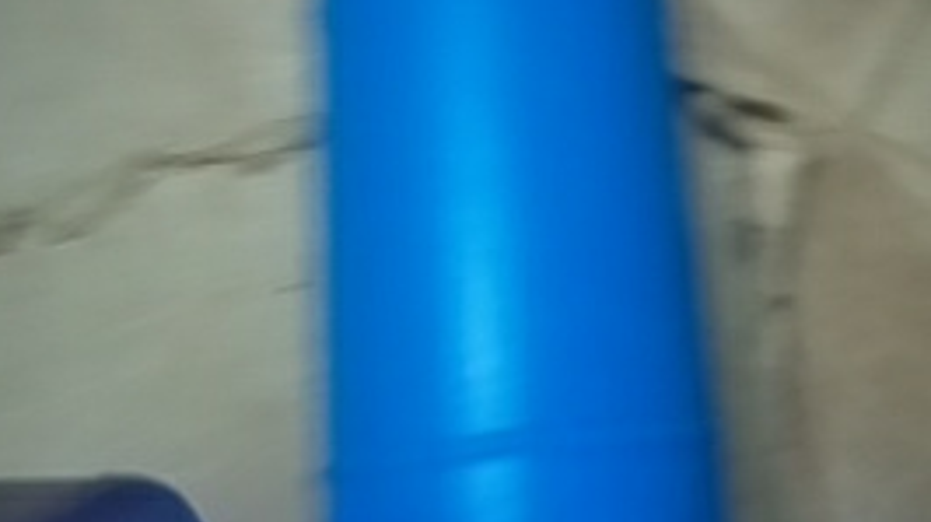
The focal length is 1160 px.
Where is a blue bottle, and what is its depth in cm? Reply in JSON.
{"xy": [519, 373], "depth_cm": 8.7}
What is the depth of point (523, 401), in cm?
8.6
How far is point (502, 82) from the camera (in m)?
0.10
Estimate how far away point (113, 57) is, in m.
0.12
